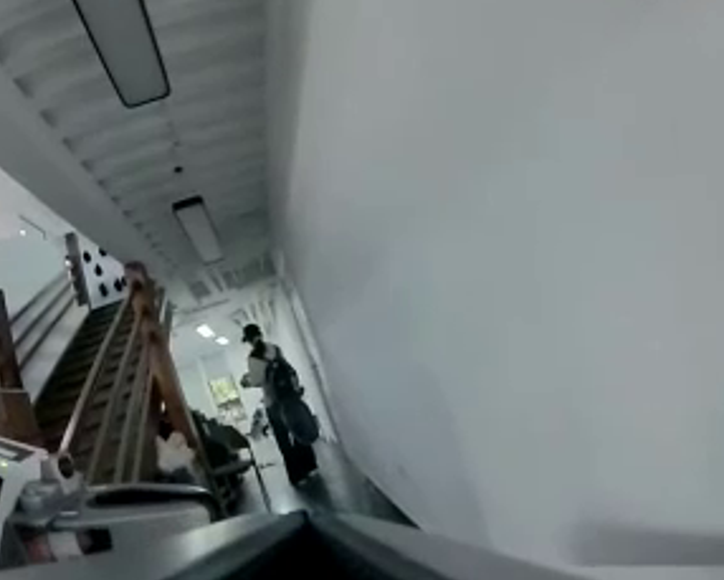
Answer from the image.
If you stretched a string from the point at x=489, y=530 straight to the point at x=226, y=406, how long would it be? Report lengths in cm. Format: JSON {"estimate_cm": 424.0}
Check if the point at x=413, y=393 is closer to camera than the point at x=489, y=530. Format: JSON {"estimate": false}
I want to know how far the point at x=294, y=249 is from the camera. Report lengths in cm. Format: JSON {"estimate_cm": 265.6}
How do the point at x=29, y=416 and the point at x=626, y=170 compare, which is closer to the camera? Format: JSON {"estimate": "point at x=626, y=170"}
What's the range from the camera to the point at x=451, y=216? Report lengths in cm. Format: JSON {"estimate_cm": 78.1}
